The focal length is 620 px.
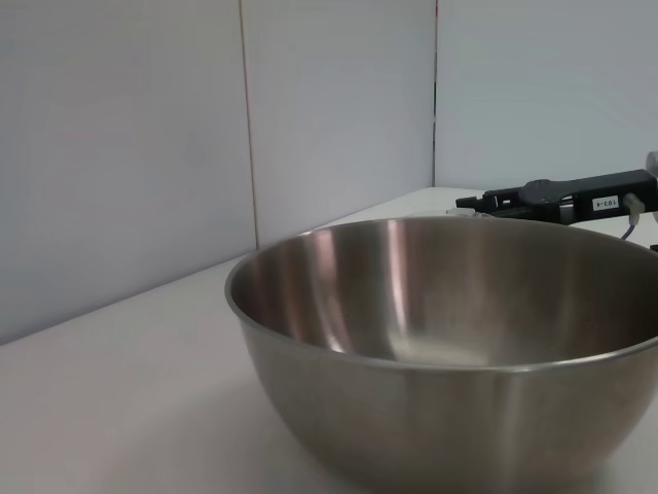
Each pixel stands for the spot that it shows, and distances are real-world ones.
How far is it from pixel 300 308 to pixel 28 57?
0.278 m

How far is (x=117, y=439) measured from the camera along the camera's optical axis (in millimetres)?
344

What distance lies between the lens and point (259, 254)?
35.9 cm

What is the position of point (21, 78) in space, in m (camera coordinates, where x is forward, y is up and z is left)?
(0.458, 0.124, 0.218)

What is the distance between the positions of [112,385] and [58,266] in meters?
0.148

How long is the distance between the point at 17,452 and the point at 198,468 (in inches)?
4.04

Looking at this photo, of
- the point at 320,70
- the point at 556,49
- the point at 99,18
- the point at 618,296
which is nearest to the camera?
the point at 618,296

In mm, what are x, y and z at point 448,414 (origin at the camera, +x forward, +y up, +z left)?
(220, -58, -44)

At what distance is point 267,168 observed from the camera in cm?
67.9

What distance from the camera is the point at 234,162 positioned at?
2.095 ft

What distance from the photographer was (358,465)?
25.4 centimetres

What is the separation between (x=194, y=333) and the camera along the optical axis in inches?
18.68

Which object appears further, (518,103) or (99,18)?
(518,103)

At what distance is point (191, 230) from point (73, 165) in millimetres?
137

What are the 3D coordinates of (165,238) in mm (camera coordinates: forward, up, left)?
(584, 11, 146)

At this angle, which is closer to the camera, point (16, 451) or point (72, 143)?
point (16, 451)

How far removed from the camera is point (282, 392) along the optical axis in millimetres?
262

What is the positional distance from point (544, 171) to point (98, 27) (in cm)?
62.2

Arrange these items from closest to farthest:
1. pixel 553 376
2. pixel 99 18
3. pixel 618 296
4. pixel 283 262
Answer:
pixel 553 376 < pixel 618 296 < pixel 283 262 < pixel 99 18

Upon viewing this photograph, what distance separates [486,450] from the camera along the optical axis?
0.227 metres

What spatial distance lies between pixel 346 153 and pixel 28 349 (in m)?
0.454

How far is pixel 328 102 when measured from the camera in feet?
2.440

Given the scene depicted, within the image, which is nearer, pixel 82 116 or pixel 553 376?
pixel 553 376
